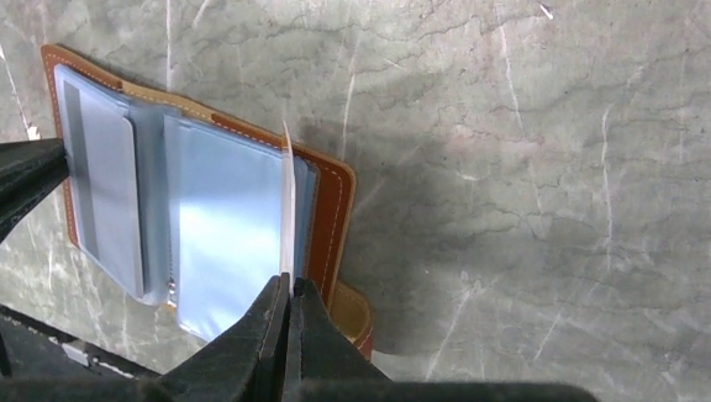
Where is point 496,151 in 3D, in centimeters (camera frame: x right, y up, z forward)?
(3.5, 1.2, 13.8)

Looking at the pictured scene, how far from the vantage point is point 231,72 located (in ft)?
0.575

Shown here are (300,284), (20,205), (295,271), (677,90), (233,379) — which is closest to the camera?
(233,379)

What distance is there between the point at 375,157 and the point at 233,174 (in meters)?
0.053

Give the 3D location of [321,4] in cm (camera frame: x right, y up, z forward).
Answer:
(-1.0, 5.4, 14.9)

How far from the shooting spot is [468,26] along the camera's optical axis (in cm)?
13.1

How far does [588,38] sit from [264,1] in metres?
0.090

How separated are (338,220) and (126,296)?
15.6 centimetres

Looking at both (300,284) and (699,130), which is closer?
(699,130)

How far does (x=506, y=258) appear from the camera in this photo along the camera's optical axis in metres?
0.147

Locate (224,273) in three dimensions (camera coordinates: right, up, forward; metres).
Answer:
(-0.050, -0.028, 0.201)

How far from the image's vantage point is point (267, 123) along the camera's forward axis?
0.575 ft

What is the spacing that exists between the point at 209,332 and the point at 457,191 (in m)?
0.125

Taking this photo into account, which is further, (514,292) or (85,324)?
(85,324)

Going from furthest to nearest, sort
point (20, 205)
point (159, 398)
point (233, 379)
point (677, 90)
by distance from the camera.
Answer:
1. point (20, 205)
2. point (677, 90)
3. point (233, 379)
4. point (159, 398)

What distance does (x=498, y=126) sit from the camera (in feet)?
0.445

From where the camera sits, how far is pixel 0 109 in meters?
0.269

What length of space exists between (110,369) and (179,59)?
211 mm

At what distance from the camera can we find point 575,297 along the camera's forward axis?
0.140 metres

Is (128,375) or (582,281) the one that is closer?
(582,281)

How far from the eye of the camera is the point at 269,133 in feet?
0.573

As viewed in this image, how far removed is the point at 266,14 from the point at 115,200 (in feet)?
0.351

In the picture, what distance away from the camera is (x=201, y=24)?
0.573 ft
